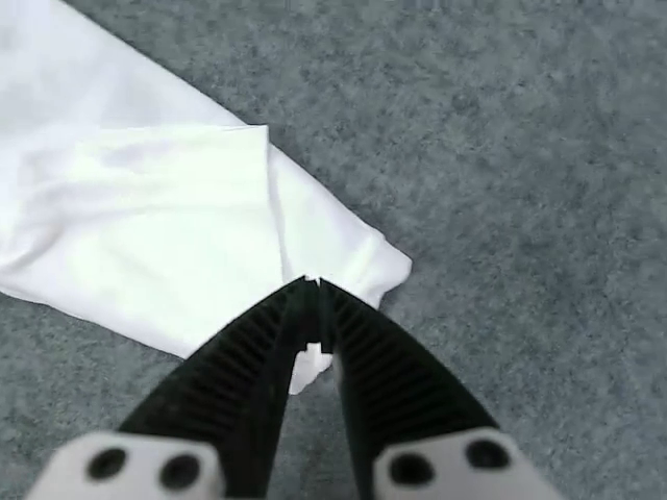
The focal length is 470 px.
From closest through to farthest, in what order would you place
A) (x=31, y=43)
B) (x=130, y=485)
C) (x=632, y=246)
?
(x=130, y=485), (x=31, y=43), (x=632, y=246)

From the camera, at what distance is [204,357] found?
10.1 centimetres

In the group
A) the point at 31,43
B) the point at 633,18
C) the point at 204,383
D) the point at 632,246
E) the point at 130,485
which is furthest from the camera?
the point at 632,246

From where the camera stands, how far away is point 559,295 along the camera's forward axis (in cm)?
27.7

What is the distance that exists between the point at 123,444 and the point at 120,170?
166 mm

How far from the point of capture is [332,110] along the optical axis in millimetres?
228

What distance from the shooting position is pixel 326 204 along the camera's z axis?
0.237 m

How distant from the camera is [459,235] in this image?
0.835 ft

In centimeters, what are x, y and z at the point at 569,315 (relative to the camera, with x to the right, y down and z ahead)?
(14.3, 4.3, 28.1)

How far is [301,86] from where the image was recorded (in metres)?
0.224

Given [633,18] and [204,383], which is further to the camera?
[633,18]

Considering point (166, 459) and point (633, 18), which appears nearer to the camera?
point (166, 459)

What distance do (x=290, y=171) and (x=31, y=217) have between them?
4.64 inches

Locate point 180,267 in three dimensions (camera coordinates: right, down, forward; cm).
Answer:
(-7.1, 1.2, 22.9)

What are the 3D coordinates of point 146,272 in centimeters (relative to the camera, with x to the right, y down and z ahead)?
(-8.7, 1.4, 22.7)

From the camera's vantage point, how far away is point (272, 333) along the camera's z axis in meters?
0.110

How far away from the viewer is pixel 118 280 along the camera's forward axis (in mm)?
225

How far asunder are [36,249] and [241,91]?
118 mm

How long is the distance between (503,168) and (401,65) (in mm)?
77

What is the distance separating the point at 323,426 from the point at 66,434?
0.130m

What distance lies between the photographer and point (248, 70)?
0.218 metres

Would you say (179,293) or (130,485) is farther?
(179,293)

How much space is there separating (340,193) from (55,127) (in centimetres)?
13.1
